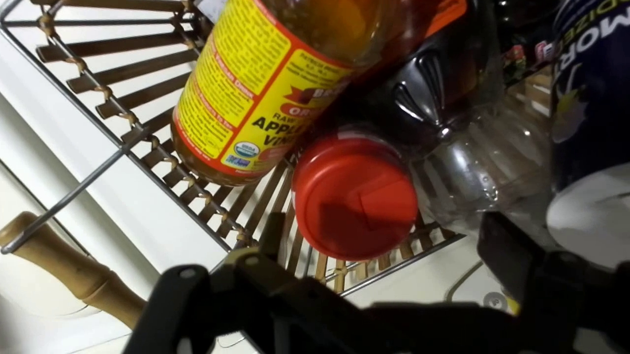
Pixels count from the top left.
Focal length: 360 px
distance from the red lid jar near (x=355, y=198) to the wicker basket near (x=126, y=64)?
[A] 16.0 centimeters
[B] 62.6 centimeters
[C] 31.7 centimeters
A
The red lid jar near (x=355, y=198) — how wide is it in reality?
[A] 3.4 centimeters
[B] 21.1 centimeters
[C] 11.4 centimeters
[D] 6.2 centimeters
D
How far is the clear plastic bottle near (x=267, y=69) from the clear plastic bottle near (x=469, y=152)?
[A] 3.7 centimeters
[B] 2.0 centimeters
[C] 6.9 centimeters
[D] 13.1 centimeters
D
